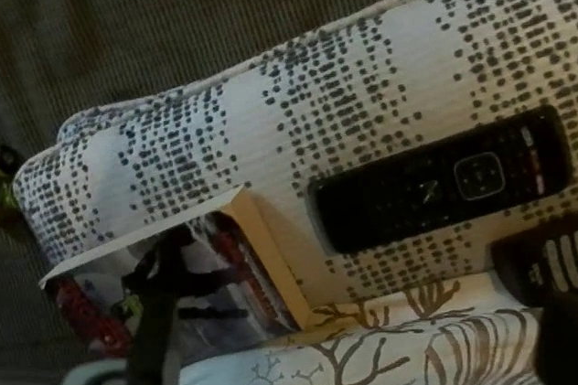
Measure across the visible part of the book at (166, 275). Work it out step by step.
Actual span ≈ 10.7 cm
Opposite edges: (145, 226), (201, 357)
Span in pixels = sqrt((201 - 145)^2 + (357 - 226)^2) = 142 px
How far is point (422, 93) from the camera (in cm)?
41.8
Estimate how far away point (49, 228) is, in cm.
53.5
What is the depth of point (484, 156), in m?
0.402
